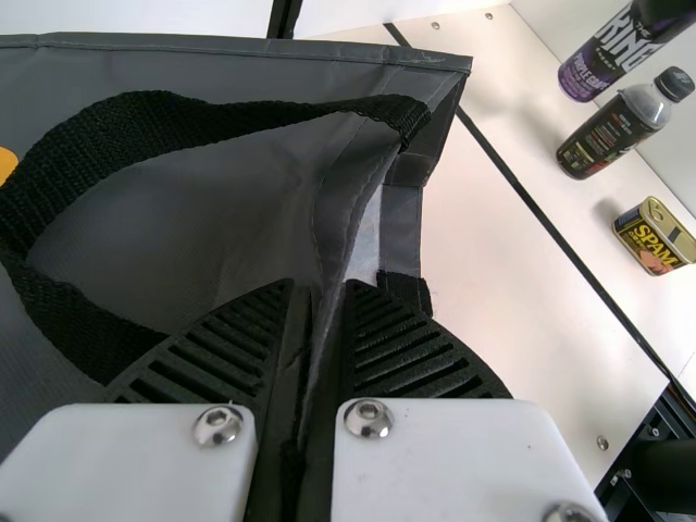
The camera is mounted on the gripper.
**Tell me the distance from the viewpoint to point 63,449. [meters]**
0.067 m.

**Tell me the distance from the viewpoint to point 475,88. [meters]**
0.612 m.

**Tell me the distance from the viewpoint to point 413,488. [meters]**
0.061 m.

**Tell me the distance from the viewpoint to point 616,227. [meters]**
0.578 m.

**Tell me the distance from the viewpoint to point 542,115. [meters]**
0.641 m.

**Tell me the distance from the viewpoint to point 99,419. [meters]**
0.072 m.

